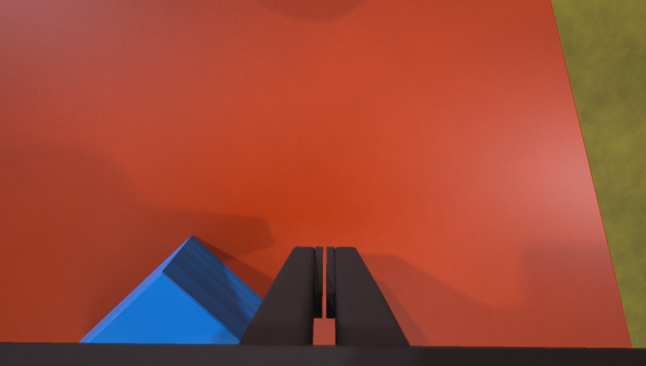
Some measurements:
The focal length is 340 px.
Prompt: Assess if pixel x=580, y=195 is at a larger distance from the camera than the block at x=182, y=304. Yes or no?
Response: Yes.

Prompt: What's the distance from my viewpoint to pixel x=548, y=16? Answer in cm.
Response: 11.0 cm.

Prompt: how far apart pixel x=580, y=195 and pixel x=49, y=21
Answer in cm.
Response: 17.9 cm.

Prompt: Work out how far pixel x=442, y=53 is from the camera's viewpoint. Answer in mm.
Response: 109 mm.

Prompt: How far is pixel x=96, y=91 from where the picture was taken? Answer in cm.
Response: 10.0 cm.

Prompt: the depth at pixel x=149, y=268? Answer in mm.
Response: 111 mm.

